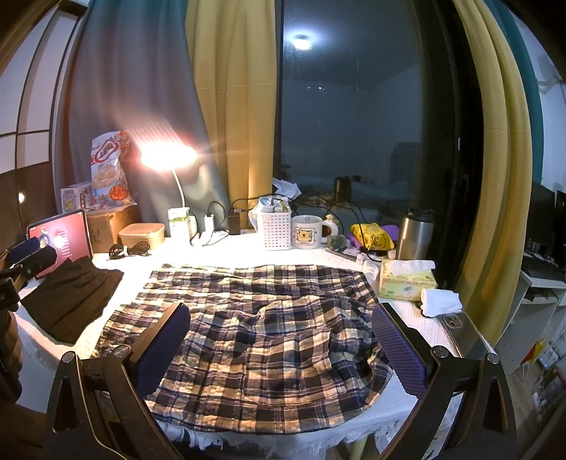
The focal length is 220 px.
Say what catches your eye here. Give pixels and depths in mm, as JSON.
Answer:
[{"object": "plaid pants", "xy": [255, 333], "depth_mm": 318}, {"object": "tissue box", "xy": [407, 280], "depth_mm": 377}, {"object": "lamp-lit counter", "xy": [219, 248], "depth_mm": 635}]

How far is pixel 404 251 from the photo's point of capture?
0.458 meters

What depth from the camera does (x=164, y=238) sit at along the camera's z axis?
2.298 ft

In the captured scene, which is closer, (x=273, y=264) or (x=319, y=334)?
(x=319, y=334)

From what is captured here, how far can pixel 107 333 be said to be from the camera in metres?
0.262

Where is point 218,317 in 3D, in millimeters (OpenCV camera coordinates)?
(-104, 124, 332)

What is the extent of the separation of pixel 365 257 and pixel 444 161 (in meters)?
0.686

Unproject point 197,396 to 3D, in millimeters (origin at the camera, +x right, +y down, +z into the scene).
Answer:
(-103, 191, 204)

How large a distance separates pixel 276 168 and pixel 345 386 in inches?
26.39

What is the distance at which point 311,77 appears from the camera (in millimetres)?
633

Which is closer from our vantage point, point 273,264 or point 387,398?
point 387,398

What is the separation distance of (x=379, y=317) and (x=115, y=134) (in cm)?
90.9

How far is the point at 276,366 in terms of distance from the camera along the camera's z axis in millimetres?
253

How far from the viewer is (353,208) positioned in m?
0.779

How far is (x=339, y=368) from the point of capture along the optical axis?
0.730 feet

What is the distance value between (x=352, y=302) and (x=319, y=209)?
467mm

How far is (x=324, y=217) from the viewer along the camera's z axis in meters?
0.687

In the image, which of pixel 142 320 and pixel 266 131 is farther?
pixel 266 131
